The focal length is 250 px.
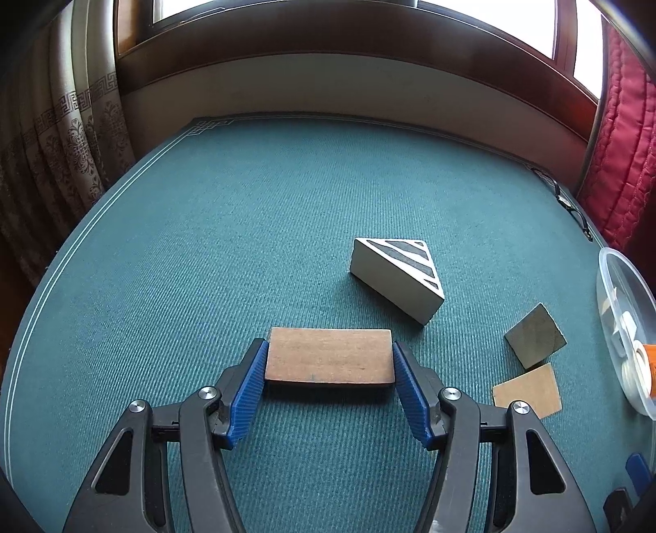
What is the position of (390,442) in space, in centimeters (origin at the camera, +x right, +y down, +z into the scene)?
(3.0, 7.9, 10.1)

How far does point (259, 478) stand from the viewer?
87 millimetres

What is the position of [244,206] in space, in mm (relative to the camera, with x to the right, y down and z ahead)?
(-73, -62, 205)

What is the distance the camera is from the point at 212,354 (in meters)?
0.12

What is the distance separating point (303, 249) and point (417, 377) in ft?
0.39

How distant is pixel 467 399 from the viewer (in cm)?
7.0

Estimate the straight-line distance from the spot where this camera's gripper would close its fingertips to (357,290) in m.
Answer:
0.04

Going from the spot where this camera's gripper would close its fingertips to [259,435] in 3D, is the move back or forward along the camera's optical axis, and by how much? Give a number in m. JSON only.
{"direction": "back", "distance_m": 0.030}

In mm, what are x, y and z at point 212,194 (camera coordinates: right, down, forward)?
(-112, -80, 217)

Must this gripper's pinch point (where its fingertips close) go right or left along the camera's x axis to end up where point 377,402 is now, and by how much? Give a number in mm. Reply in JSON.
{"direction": "right", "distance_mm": 25}

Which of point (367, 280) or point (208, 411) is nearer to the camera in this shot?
point (208, 411)

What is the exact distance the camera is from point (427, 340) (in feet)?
0.45

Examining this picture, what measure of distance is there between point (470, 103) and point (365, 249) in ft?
1.42

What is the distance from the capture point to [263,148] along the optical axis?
0.28 metres

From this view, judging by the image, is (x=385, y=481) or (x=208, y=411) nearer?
(x=208, y=411)

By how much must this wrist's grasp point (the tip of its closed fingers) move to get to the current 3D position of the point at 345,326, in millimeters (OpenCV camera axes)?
(10, -7, 9)

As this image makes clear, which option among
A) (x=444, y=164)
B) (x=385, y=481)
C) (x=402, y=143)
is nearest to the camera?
(x=385, y=481)

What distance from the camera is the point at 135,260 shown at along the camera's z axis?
0.538 ft

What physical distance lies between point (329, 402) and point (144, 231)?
0.695ft

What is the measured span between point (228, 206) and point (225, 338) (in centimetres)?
12.7

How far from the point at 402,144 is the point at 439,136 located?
4.36 inches

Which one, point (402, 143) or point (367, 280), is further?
point (402, 143)

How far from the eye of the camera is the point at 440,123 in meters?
0.37

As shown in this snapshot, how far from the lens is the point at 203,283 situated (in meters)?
0.15

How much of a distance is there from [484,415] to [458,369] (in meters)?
0.06

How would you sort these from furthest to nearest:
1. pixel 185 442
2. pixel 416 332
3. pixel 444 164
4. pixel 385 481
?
pixel 444 164 → pixel 416 332 → pixel 385 481 → pixel 185 442

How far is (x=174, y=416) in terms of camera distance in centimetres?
6.5
